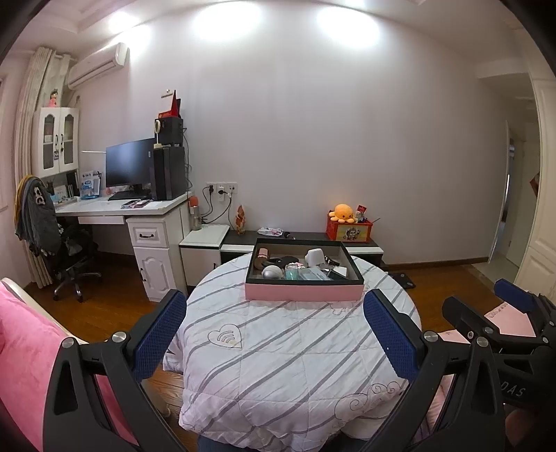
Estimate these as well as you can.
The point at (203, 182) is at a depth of 1.64 metres.
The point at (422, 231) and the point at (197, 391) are 2.25 metres apart.
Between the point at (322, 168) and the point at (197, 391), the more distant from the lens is the point at (322, 168).
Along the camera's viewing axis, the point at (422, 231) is 1.79 metres out.
